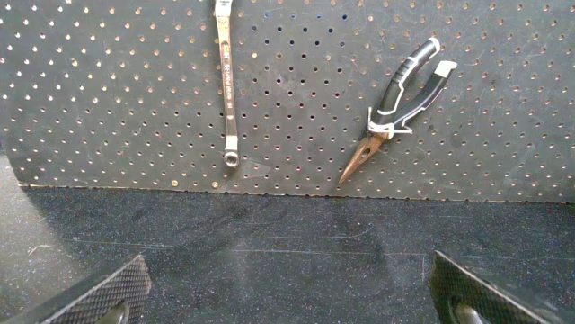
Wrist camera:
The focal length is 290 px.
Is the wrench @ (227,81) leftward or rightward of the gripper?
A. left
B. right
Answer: A. left
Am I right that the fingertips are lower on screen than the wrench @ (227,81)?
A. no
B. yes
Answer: B. yes
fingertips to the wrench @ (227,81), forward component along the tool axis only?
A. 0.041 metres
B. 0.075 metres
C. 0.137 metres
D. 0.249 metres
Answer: D. 0.249 metres
